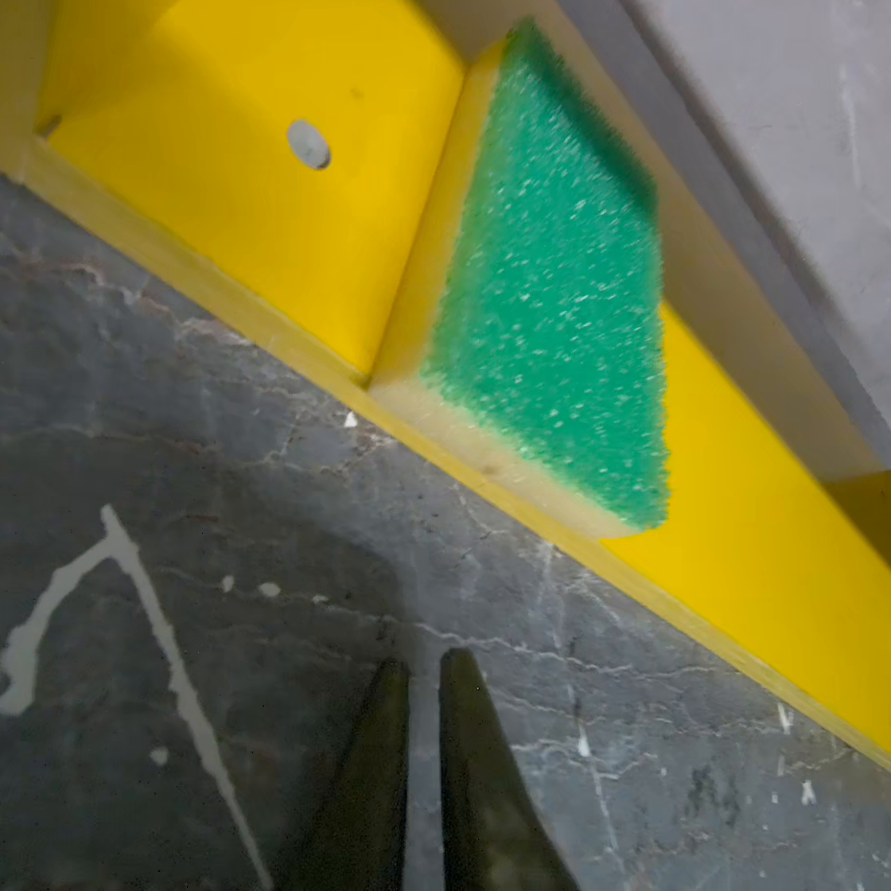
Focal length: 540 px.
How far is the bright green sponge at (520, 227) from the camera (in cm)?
12.9
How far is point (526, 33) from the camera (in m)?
0.140
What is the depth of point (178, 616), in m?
0.081
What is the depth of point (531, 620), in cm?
13.0
